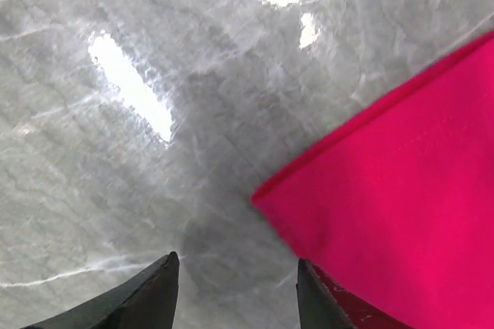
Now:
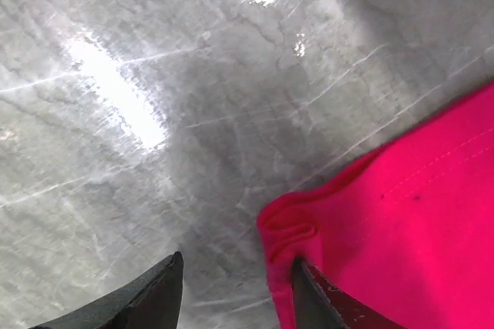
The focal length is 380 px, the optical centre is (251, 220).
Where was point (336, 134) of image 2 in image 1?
[467, 5]
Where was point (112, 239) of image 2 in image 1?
[213, 141]
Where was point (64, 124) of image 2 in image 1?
[172, 3]
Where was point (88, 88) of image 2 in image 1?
out of view
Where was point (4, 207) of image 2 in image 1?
[100, 106]
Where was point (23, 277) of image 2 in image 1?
[115, 189]
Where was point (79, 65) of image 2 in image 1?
out of view
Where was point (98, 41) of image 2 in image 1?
out of view
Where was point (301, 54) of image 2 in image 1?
out of view
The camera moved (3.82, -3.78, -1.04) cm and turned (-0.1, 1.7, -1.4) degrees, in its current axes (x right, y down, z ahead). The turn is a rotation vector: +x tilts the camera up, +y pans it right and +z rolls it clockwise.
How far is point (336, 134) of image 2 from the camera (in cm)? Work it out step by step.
Same point in image 1: (467, 5)
Lens distortion: small
With the camera's turn undone = (467, 5) rotated by (0.1, -1.7, 1.4) degrees = (458, 13)
Disparity in x = 458 − 336 = 122 px
Pixels from centre = 458 − 251 = 207 px
Depth = (focal length × move right − pixels from centre × move ahead) ÷ disparity = (380 × 3.82 − 207 × (-1.04)) ÷ 122 = (1451.6 − (-215.28)) ÷ 122 = 1666.88 ÷ 122 = 13.7 cm
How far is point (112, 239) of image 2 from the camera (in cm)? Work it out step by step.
Same point in image 1: (213, 141)
Lens distortion: small
With the camera's turn undone = (213, 141) rotated by (0.1, -1.7, 1.4) degrees = (204, 139)
Disparity in y = 139 − 239 = -100 px
Pixels from centre = 139 − 220 = -81 px
Depth = (focal length × move down − pixels from centre × move ahead) ÷ disparity = (380 × (-3.78) − (-81) × (-1.04)) ÷ (-100) = (-1436.4 − 84.24) ÷ (-100) = -1520.64 ÷ (-100) = 15.2 cm
